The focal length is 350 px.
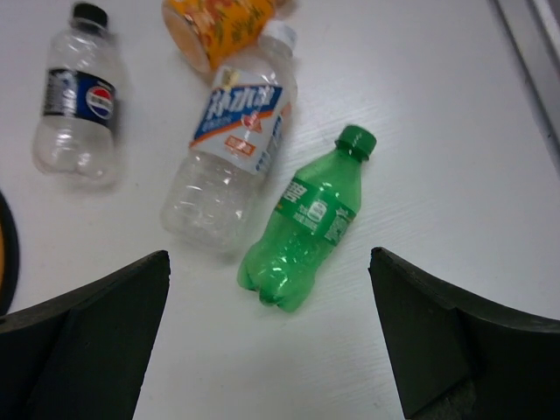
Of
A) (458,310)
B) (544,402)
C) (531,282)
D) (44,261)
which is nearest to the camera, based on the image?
(544,402)

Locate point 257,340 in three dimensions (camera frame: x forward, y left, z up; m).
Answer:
(0.317, 0.022, -0.118)

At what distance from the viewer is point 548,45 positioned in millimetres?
317

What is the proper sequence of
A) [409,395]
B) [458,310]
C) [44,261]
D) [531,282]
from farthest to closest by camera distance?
[44,261] → [531,282] → [409,395] → [458,310]

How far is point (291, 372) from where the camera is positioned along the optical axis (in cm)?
31.3

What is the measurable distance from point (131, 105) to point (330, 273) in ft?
0.822

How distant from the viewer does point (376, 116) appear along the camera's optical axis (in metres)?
0.318

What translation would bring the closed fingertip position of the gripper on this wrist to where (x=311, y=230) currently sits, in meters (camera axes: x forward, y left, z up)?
(0.112, -0.028, 0.006)

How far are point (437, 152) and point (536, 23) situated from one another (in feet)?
0.508

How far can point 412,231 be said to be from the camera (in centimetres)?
31.0

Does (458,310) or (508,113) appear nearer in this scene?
(458,310)

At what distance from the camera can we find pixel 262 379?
315 millimetres

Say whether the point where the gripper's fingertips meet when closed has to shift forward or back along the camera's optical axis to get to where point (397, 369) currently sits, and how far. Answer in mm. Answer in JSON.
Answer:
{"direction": "back", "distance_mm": 33}

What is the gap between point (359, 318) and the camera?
12.22 inches

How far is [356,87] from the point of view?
1.053 feet

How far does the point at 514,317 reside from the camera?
0.074 meters

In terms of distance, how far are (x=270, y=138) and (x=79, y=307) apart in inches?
8.20

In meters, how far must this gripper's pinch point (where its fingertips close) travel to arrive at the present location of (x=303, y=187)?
0.124

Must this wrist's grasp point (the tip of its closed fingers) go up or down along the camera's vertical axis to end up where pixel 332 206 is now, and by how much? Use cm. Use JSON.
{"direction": "up", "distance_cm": 2.4}

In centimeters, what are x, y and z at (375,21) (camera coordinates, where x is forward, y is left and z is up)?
(32.3, -8.9, 18.0)

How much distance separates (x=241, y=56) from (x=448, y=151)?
19.9 cm

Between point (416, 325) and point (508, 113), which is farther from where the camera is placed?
point (508, 113)

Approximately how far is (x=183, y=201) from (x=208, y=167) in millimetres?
33

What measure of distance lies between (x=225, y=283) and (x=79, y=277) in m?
0.145

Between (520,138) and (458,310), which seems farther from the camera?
(520,138)

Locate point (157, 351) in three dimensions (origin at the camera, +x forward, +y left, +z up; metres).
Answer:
(0.323, 0.117, -0.131)

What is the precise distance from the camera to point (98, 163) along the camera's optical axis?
31.0 cm
